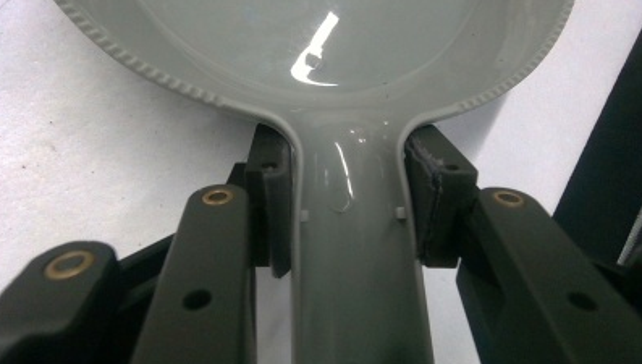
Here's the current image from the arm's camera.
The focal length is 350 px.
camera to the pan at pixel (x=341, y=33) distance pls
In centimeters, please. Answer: 12.0
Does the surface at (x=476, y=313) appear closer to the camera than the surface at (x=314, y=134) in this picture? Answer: yes
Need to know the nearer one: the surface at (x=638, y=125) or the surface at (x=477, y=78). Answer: surface at (x=477, y=78)
